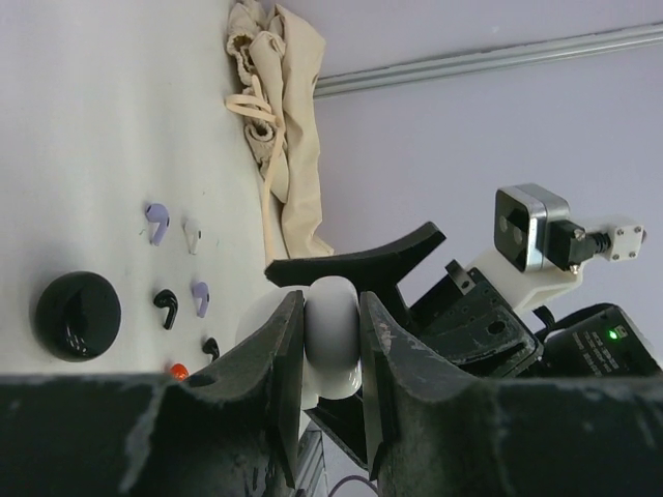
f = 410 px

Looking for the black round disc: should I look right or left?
left
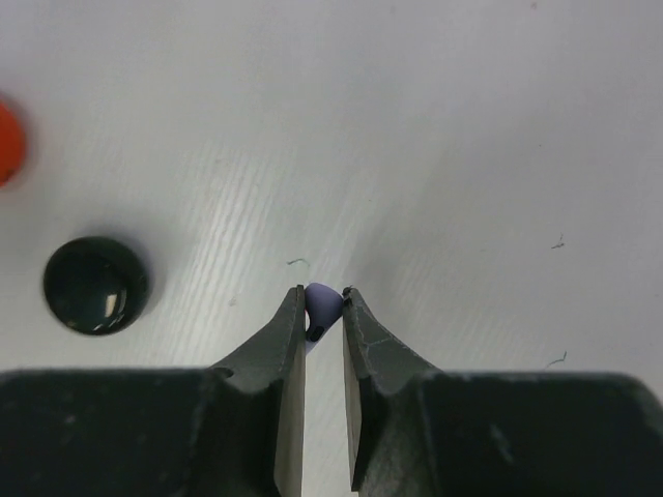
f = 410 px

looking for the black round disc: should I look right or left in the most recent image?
left
